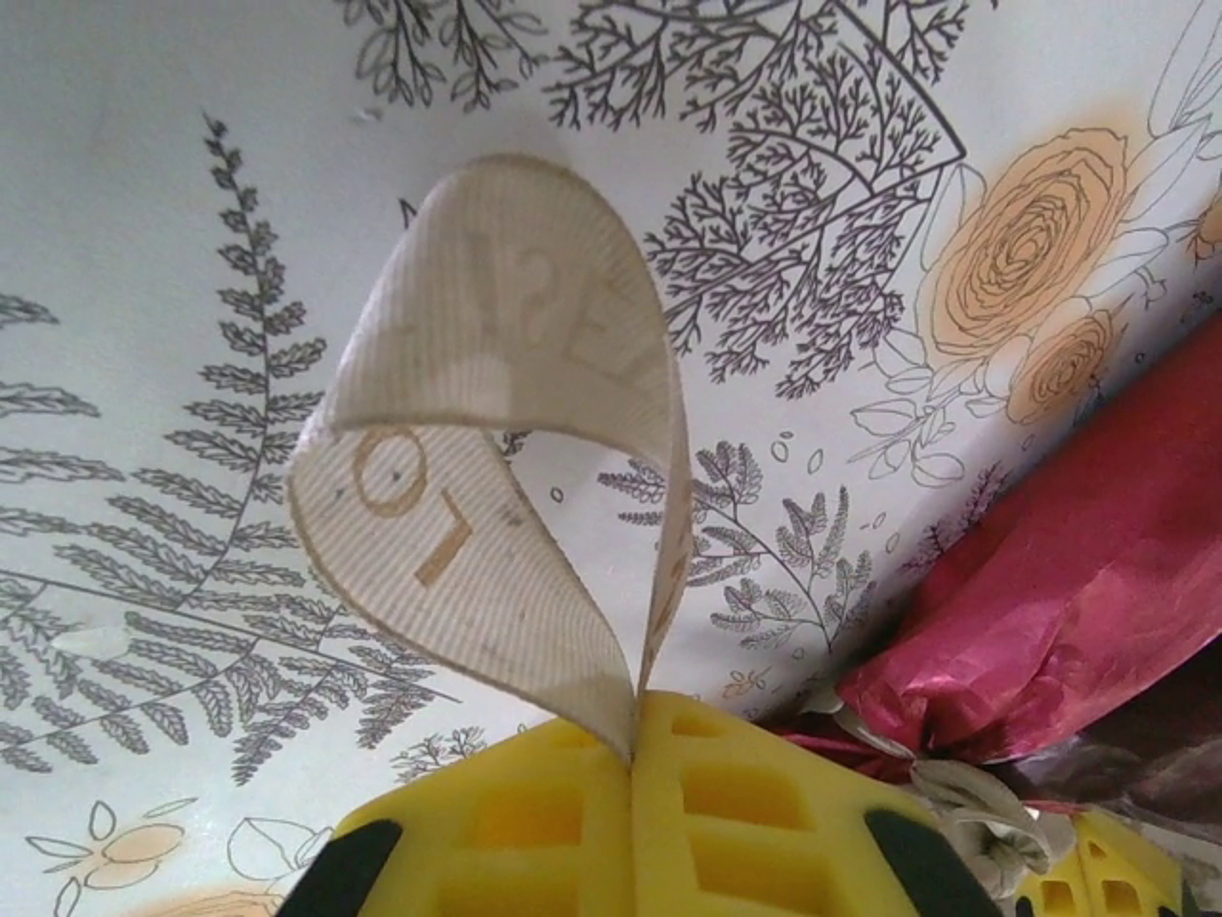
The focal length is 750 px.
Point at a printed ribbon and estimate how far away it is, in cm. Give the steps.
Pixel: (510, 316)
Opposite edges: (435, 657), (638, 251)
Size in pixels = sqrt((638 - 435)^2 + (657 - 251)^2) = 454 px
Physical size: about 4.9 cm
Depth = focal length * physical size / size in pixels = 750 * 4.9 / 454 = 8.1 cm
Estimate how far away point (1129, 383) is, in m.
0.166
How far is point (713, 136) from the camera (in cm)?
7.9
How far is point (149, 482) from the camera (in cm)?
7.5
